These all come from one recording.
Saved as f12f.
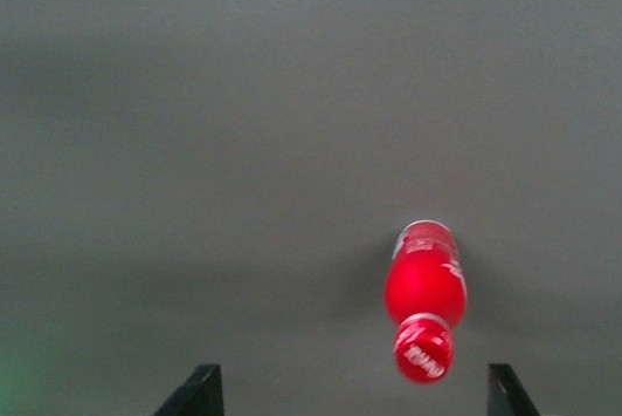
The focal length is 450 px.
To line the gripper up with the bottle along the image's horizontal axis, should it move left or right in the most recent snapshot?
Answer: Right.
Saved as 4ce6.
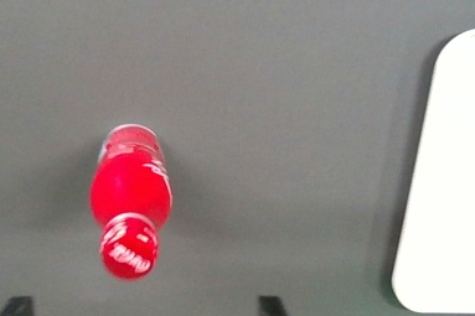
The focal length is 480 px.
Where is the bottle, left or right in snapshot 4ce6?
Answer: Left.
